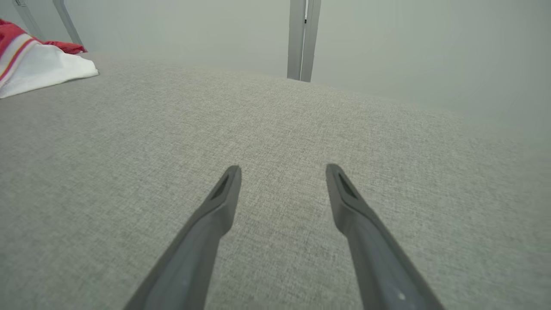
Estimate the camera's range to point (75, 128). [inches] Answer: 7.6 inches
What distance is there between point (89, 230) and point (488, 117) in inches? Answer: 27.9 inches
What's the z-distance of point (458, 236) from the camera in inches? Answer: 4.7 inches
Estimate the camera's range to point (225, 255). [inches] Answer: 4.4 inches
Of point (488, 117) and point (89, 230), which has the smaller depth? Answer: point (89, 230)
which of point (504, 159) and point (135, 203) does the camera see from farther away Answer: point (504, 159)
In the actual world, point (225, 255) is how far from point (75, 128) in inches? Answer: 7.7 inches
